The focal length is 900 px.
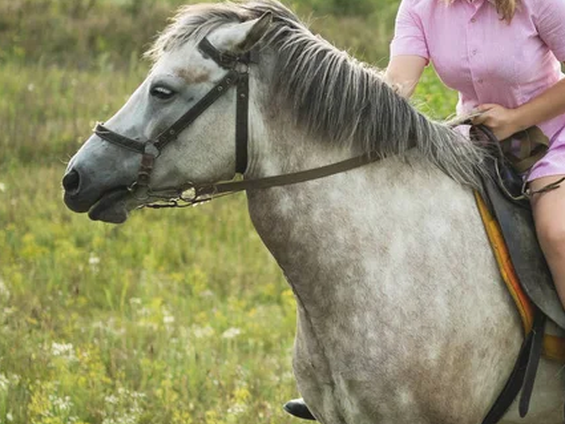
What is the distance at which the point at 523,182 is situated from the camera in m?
3.53

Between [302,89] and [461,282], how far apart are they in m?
0.91

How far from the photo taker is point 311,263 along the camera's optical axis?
3.20 m

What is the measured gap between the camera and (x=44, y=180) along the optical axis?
9.26 metres

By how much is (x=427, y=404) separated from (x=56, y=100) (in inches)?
359

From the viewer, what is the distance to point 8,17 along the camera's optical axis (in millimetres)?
14537

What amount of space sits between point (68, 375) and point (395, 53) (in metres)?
2.84

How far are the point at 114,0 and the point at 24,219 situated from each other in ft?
31.2

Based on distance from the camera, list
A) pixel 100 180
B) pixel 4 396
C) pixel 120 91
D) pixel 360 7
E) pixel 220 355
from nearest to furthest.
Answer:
pixel 100 180 → pixel 4 396 → pixel 220 355 → pixel 120 91 → pixel 360 7

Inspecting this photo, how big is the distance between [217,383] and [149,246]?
2.71 meters

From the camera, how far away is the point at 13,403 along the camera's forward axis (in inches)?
199

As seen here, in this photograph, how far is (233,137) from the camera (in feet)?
10.1

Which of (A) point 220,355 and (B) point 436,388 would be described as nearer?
(B) point 436,388

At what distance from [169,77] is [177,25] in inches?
9.0

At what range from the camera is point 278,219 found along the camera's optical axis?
10.4ft

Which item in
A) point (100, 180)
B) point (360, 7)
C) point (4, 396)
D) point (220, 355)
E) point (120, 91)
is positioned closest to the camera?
point (100, 180)

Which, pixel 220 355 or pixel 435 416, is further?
pixel 220 355

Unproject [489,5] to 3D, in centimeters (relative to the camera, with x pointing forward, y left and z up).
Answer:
(345, -80, 80)

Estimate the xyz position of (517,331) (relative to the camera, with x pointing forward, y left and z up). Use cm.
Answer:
(341, -90, -46)

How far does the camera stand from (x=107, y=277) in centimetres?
747

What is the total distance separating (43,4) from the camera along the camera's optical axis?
15729mm

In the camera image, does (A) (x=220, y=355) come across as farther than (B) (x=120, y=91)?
No

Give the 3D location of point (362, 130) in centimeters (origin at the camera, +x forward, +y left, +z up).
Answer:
(321, -28, 29)
